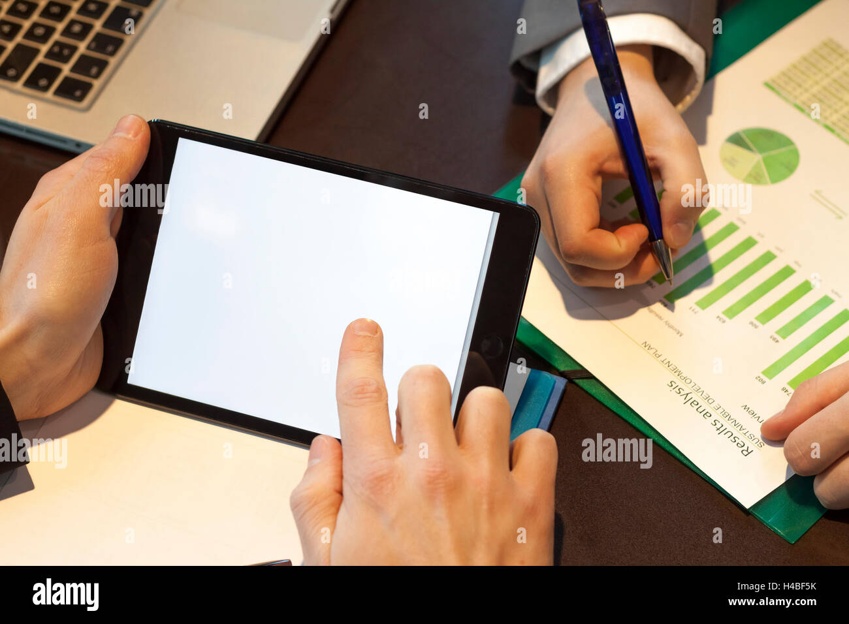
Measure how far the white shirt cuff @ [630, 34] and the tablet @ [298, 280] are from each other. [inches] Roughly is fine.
roughly 9 in
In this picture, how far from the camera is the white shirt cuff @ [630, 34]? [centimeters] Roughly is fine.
roughly 51 cm
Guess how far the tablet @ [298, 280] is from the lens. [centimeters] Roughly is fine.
roughly 45 cm
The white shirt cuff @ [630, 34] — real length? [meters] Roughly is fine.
roughly 0.09 m
